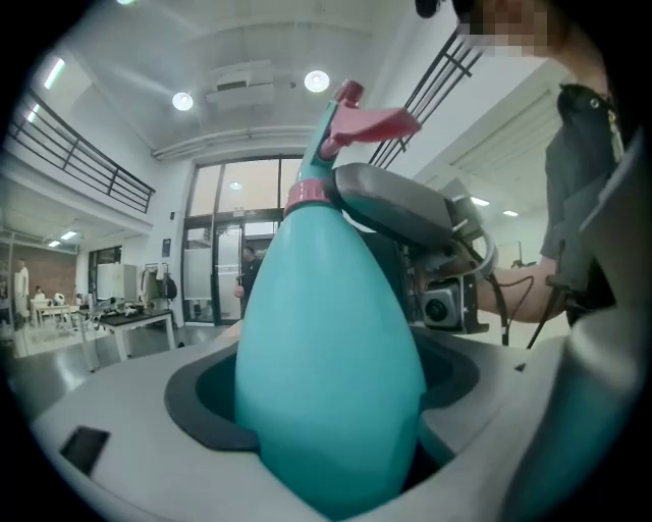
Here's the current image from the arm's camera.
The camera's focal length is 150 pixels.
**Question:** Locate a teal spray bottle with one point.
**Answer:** [331, 348]

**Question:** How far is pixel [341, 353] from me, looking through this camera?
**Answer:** About 47 millimeters

